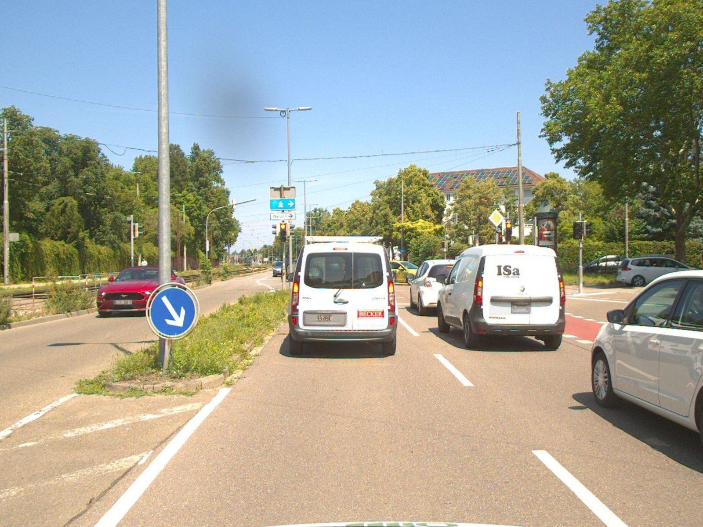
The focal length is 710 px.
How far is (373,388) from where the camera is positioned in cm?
849

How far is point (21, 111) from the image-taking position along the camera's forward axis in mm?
49175

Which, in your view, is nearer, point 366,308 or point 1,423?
point 1,423

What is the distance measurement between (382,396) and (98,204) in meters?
74.1

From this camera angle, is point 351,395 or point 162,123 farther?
point 162,123

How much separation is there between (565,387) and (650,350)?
2.18 m

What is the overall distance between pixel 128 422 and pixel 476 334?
710 centimetres

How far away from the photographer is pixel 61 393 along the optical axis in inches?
326

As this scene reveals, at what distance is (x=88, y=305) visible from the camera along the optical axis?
22140 mm

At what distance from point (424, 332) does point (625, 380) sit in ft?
26.5

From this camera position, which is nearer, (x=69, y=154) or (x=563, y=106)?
(x=563, y=106)

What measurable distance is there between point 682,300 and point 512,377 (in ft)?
11.3

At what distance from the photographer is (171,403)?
7.68 meters

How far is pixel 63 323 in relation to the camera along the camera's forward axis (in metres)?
18.7

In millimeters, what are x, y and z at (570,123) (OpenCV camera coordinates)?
(14753, -8973, 47374)

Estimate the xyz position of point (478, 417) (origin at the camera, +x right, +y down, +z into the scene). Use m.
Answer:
(1.24, 1.43, 6.92)

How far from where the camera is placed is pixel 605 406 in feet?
24.5

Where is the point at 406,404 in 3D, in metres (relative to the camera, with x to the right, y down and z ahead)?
(0.59, 1.43, 7.53)

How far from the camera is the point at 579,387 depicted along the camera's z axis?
8.57m

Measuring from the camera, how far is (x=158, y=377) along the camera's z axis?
8.54 meters

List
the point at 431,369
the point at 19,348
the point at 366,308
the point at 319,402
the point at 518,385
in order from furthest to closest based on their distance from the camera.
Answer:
the point at 19,348 > the point at 366,308 > the point at 431,369 > the point at 518,385 > the point at 319,402

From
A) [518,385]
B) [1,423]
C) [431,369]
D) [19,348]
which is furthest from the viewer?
[19,348]

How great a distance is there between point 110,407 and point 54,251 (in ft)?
176
